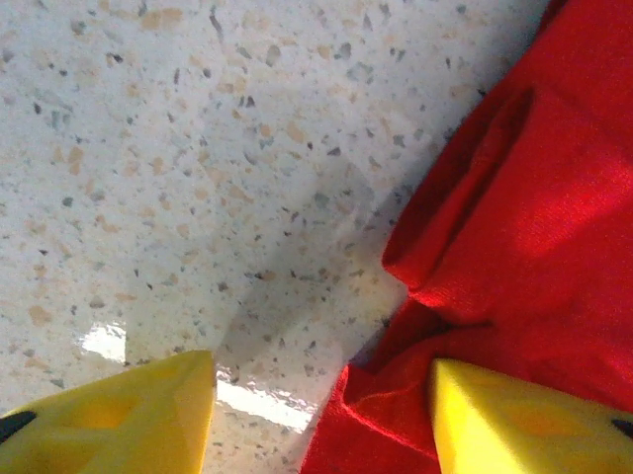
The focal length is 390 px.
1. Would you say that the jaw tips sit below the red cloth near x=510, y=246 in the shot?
Yep
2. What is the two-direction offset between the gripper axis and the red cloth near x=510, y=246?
Right: 4.2 centimeters, then up: 3.2 centimeters
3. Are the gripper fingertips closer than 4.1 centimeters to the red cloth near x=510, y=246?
Nope
